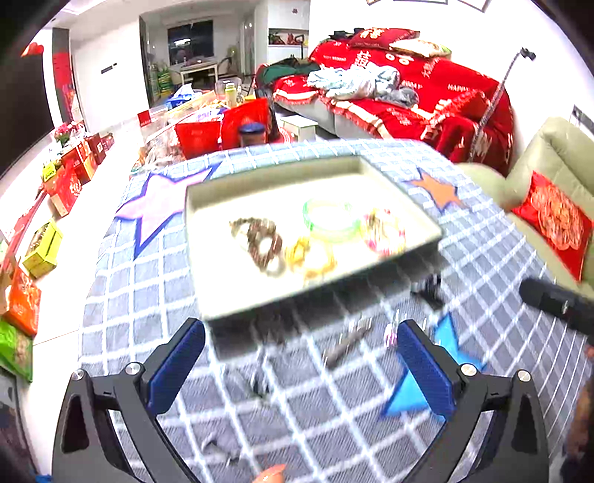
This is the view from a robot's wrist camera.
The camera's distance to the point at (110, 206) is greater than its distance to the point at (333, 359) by 1029 mm.
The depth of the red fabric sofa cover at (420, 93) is 1194 mm.
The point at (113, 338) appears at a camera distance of 172 mm.
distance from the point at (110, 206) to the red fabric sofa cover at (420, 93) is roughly 2386 mm
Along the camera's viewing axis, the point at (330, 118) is 1463 mm out.
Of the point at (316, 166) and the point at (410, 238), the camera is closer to the point at (410, 238).
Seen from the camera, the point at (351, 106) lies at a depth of 1226 mm.
